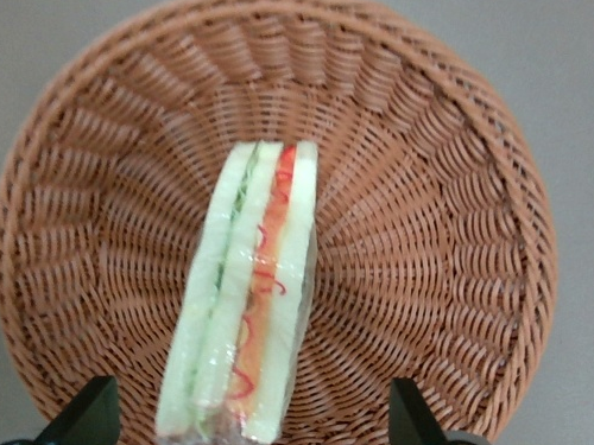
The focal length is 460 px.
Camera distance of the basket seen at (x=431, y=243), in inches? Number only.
10.6
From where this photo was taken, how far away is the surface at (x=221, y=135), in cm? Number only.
26.5
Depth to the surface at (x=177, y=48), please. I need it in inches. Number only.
9.2
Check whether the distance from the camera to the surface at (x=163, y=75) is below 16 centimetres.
no
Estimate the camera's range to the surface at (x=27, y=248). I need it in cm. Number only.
25.0
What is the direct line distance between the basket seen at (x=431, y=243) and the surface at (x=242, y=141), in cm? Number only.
12.4
